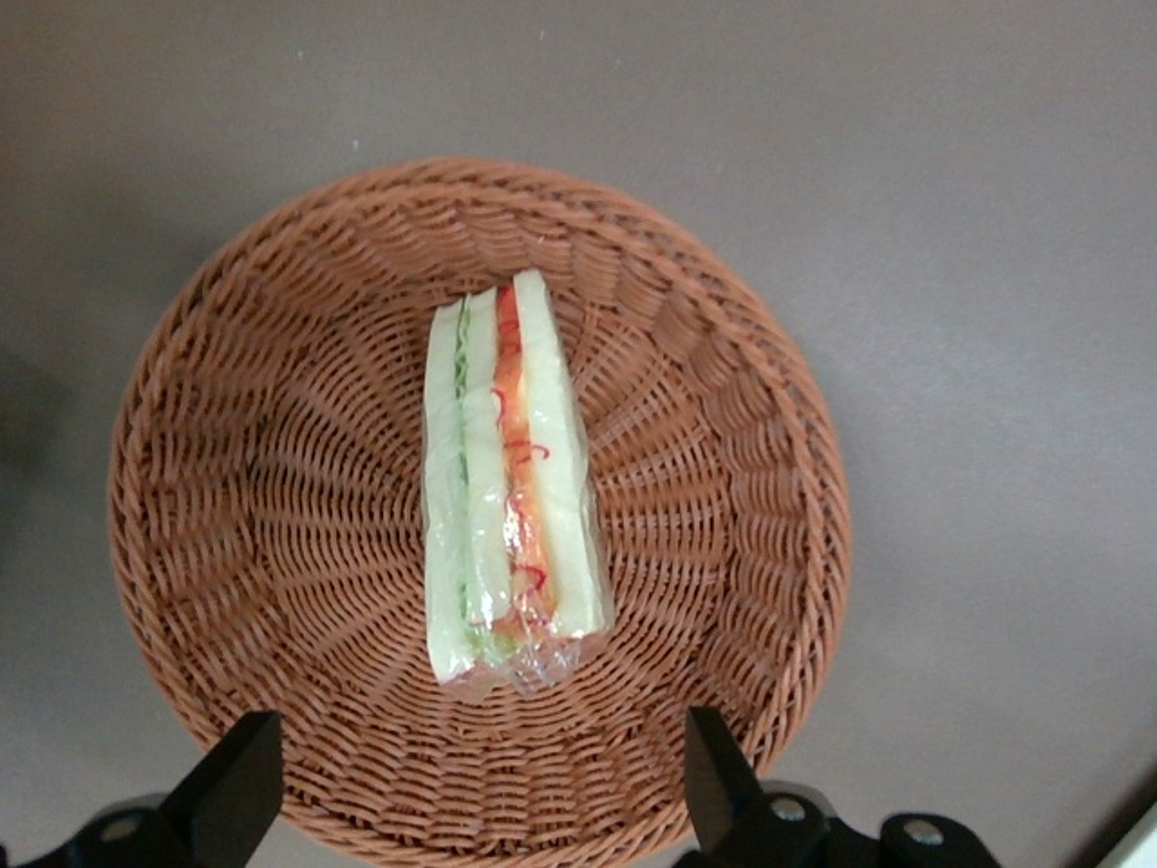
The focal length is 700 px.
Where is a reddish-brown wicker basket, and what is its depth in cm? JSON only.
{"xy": [266, 480], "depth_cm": 31.2}
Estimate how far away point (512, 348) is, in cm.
26.0
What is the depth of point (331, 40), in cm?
29.5
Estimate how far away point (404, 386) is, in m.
0.304
